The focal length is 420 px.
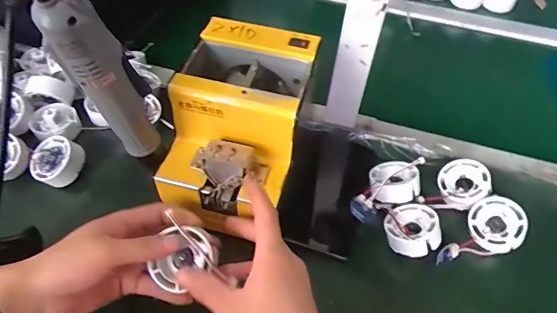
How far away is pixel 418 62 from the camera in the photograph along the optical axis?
89.0cm

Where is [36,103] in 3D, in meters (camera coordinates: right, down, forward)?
(-0.314, -0.068, 0.545)

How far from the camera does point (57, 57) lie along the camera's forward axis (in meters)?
0.291

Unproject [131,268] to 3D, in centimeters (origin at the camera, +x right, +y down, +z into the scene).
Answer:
(-13.0, 9.8, 37.0)

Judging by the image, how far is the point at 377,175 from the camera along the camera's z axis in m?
0.487

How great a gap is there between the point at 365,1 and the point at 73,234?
34.0cm

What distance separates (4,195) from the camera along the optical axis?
1.598 ft

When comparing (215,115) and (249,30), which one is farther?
(249,30)

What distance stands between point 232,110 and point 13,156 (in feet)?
0.912

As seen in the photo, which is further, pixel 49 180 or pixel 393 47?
pixel 393 47

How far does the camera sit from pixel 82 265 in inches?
12.51

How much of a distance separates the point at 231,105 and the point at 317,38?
0.416 ft

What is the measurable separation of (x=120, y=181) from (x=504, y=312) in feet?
1.491

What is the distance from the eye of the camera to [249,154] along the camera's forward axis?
1.306 feet

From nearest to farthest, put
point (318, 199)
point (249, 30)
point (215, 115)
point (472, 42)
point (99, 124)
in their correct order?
point (215, 115), point (249, 30), point (99, 124), point (318, 199), point (472, 42)

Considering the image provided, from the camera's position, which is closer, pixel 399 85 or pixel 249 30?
pixel 249 30

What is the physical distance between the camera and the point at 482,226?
0.450 meters

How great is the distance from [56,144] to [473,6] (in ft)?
2.465

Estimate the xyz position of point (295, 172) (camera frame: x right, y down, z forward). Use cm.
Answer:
(2.4, 2.4, 61.7)

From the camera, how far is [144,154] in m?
0.399

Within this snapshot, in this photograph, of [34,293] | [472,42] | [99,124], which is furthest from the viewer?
[472,42]

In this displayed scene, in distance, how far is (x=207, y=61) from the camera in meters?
0.461

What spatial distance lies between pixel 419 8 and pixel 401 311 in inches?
22.88
